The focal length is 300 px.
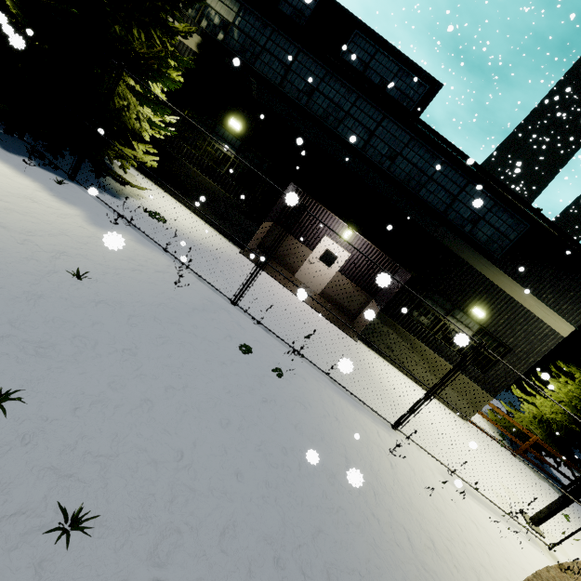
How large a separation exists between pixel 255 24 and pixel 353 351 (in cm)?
1245

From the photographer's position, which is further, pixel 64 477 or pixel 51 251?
pixel 51 251

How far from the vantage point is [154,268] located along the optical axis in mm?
6765

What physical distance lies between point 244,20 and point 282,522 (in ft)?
48.1

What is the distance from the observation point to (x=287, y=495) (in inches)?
158

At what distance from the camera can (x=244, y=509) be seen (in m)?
3.47

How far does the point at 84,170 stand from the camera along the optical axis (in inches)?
349

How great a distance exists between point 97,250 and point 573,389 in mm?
19124

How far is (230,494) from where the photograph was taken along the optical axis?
11.6ft

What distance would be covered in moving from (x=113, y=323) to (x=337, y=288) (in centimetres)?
1102

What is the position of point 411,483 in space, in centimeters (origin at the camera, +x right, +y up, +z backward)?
(251, -403, -619)

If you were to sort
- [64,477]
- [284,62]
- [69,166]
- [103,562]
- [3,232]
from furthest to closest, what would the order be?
[284,62] → [69,166] → [3,232] → [64,477] → [103,562]

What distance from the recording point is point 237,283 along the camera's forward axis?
9.25 meters

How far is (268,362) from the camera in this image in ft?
21.5

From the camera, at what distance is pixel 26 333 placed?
3.55 metres

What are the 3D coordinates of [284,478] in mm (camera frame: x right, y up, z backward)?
(-83, -2679, -4223)

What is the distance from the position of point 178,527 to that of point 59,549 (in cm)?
98

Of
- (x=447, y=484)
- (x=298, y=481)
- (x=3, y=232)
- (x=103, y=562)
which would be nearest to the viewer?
(x=103, y=562)

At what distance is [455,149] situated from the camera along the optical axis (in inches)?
415

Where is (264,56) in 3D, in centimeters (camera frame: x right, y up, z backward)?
(-97, 863, -1102)

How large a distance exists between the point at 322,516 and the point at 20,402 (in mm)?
3889

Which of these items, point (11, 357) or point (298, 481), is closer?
point (11, 357)

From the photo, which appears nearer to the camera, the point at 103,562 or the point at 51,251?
the point at 103,562
